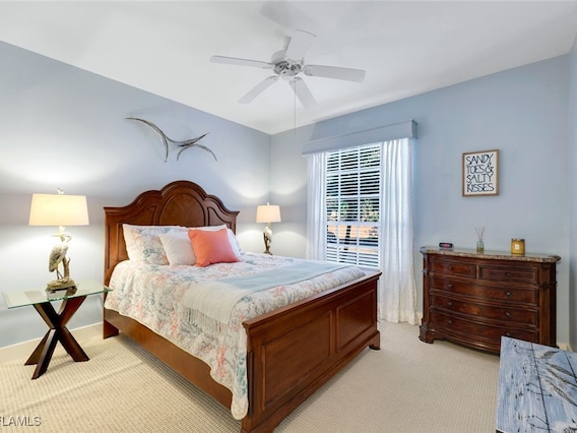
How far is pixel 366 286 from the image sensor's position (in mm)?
2649

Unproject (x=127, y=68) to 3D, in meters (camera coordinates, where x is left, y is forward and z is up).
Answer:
(1.66, 2.96, 1.53)

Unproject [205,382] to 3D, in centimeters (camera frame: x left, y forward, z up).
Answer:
(53, 184, -108)

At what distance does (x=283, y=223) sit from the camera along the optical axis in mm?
4949

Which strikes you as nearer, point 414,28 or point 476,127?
point 414,28

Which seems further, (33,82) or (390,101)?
(390,101)

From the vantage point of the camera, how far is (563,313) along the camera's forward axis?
2.56 metres

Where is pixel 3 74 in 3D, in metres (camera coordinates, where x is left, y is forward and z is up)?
(2.52, 2.56, 1.26)

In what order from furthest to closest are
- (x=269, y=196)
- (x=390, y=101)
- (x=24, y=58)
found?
(x=269, y=196)
(x=390, y=101)
(x=24, y=58)

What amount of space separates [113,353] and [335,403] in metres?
2.11

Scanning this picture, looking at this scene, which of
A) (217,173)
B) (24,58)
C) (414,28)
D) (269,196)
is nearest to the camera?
(414,28)

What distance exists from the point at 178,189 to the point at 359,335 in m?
2.80

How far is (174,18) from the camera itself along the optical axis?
220cm

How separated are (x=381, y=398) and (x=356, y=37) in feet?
9.36

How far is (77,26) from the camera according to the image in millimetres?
2360

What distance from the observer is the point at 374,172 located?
385cm

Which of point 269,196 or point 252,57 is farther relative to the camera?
point 269,196

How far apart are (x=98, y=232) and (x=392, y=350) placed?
3298 millimetres

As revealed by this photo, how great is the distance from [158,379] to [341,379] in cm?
145

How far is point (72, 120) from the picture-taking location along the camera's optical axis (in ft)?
9.62

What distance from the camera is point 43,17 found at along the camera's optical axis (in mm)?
2267

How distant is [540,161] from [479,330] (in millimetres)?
1745

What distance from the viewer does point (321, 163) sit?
4367 millimetres
